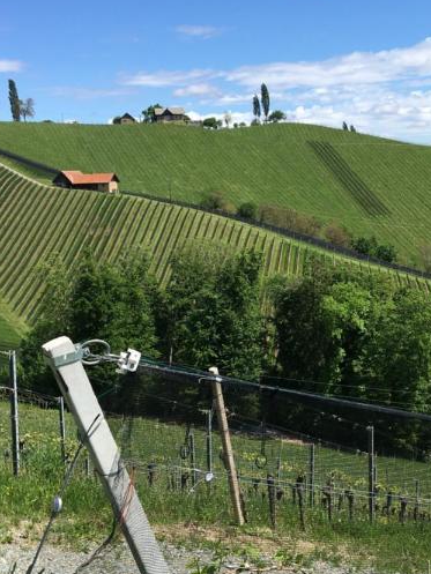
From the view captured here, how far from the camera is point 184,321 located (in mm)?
52797

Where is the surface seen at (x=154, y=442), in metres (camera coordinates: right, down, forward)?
(-0.31, 0.79, 3.71)

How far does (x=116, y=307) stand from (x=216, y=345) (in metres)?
7.61

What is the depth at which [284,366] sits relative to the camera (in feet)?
178

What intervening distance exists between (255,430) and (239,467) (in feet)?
0.73

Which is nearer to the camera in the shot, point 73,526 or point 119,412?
point 119,412

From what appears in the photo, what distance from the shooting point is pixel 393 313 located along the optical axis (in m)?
50.3

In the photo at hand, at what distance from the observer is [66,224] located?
75256mm

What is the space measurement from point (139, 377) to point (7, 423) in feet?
54.3

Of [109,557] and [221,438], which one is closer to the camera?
[109,557]

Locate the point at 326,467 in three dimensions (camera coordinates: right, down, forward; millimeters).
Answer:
(649, 1058, 4230)

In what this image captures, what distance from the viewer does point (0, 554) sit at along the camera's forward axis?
7.55 m

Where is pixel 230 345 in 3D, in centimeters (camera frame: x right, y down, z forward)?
(109, 422, 5227)

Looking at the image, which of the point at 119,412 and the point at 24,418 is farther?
the point at 24,418

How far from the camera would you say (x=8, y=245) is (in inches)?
2816

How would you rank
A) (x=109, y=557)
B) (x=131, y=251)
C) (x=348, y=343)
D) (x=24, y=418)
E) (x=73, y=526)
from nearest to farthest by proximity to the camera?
(x=109, y=557), (x=73, y=526), (x=24, y=418), (x=348, y=343), (x=131, y=251)

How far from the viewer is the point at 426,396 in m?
48.9

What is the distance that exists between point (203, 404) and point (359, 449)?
3.20ft

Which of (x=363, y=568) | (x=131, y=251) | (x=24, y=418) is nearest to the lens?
(x=363, y=568)

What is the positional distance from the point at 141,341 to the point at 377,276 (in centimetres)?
1897

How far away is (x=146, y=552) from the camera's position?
2580mm

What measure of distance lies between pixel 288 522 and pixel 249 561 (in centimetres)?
46

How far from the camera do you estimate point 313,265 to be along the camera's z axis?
54.6m
